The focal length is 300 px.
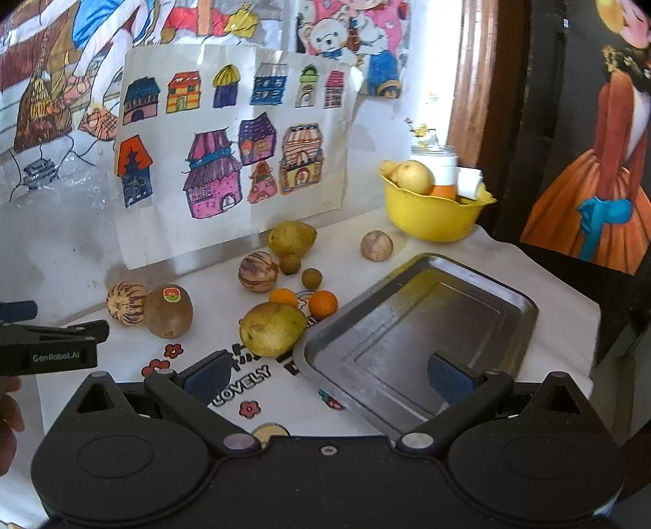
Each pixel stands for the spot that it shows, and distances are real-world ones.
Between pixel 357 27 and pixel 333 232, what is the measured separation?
1.181 ft

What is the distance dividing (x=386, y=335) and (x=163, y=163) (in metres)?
0.324

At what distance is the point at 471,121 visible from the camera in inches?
19.41

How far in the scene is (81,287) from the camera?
0.942 feet

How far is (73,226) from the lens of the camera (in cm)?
25.0

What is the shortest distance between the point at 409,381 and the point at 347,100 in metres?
0.414

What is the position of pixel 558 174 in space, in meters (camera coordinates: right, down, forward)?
(0.632, -0.292, 0.623)

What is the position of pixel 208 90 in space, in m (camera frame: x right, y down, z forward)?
(-0.137, -0.216, 0.278)

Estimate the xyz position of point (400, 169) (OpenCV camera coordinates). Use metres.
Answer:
(0.108, -0.168, 0.432)

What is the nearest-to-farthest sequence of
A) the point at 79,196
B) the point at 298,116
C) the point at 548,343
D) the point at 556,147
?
1. the point at 79,196
2. the point at 548,343
3. the point at 298,116
4. the point at 556,147

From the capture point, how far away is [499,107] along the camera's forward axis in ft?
1.635

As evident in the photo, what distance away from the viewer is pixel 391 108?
502 mm

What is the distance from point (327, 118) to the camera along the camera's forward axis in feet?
1.372

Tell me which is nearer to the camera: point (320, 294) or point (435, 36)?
point (320, 294)

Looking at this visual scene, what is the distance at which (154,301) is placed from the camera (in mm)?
280

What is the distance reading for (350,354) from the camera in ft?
1.010

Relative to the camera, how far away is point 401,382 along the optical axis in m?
0.283

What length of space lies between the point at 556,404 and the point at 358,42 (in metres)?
0.519

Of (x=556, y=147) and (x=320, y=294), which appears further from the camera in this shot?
(x=556, y=147)

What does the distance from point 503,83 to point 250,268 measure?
63.3 centimetres

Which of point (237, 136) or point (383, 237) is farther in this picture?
point (383, 237)

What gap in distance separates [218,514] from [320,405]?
232 millimetres

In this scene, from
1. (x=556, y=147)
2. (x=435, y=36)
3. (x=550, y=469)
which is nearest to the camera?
(x=550, y=469)
